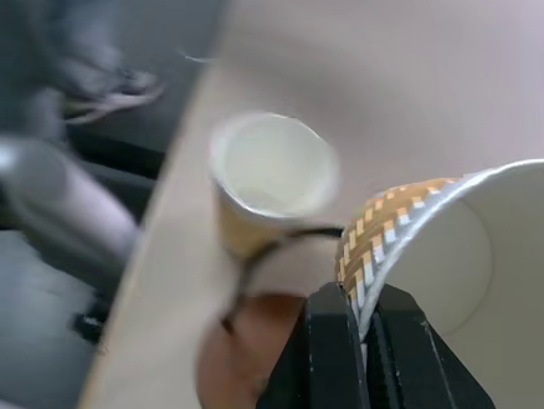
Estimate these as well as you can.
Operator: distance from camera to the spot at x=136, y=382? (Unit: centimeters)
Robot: About 29 centimeters from the camera.
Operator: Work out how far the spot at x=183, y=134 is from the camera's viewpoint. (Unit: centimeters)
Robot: The depth is 39 centimeters.
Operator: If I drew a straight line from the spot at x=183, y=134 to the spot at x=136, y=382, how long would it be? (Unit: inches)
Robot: Approximately 7 inches.
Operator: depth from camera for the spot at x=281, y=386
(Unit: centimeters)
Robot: It's roughly 7 centimeters from the lens.
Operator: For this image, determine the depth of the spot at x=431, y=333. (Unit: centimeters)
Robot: The depth is 7 centimeters.
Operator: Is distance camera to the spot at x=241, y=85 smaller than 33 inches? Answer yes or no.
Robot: Yes
